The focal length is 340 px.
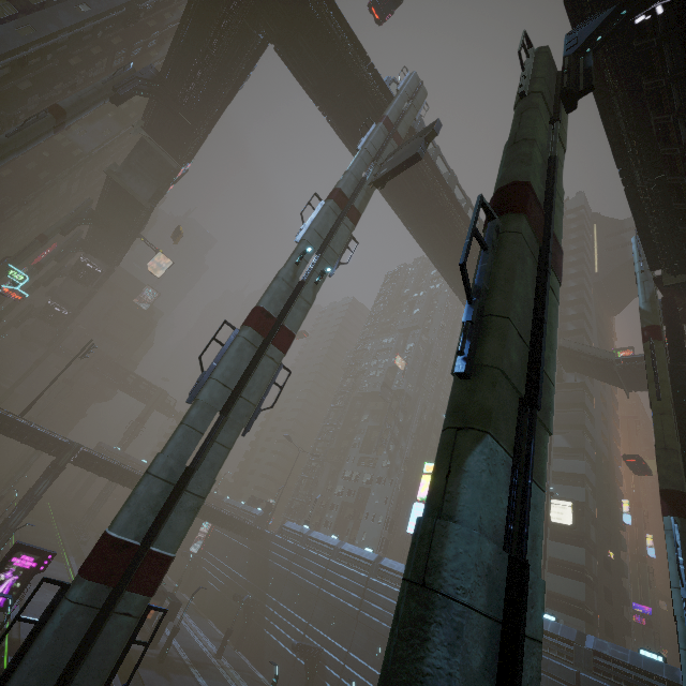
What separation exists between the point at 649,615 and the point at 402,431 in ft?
153

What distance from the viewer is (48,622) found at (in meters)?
8.87

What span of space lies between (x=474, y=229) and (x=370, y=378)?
68.8m

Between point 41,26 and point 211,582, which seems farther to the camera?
point 211,582

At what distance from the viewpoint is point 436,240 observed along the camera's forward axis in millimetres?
34875

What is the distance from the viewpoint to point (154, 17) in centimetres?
4044

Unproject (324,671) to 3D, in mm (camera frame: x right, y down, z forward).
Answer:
(-1727, 30246, 31578)

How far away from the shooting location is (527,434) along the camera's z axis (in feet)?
15.5

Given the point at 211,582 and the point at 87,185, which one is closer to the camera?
the point at 211,582

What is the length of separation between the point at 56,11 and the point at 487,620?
152 ft

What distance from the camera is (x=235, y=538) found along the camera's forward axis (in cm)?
5225

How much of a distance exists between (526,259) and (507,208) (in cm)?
119

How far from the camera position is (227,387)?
12.8 metres

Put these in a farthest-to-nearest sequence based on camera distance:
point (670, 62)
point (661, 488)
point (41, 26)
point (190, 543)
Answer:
point (190, 543), point (41, 26), point (661, 488), point (670, 62)

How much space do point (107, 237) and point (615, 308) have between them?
83.7 metres

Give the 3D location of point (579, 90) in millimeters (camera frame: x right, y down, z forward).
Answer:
(6309, -6738, 9156)

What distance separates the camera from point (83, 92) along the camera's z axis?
26.7 metres

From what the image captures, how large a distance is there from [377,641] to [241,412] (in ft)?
99.0

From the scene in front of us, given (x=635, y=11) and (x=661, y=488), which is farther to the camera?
(x=661, y=488)

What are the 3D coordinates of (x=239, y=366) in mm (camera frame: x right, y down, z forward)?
(-4010, 893, 13297)

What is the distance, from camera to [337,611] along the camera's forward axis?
34531mm

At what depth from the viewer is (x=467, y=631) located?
124 inches

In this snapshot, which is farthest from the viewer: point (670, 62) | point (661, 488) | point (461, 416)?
point (661, 488)
